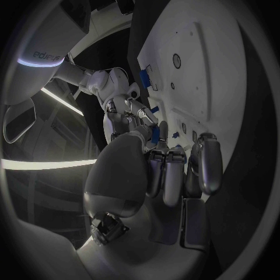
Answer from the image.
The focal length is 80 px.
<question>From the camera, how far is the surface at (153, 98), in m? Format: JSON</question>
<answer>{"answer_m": 0.329}</answer>
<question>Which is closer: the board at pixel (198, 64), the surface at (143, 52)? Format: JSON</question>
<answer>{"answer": "board at pixel (198, 64)"}</answer>
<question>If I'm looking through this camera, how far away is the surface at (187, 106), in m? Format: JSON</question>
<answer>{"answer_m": 0.134}</answer>
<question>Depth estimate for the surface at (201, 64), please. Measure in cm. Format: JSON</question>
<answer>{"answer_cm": 6.4}</answer>
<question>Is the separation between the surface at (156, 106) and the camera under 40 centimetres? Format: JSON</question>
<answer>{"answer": true}</answer>
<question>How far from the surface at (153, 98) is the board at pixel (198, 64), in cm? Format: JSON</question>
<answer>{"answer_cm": 27.1}</answer>
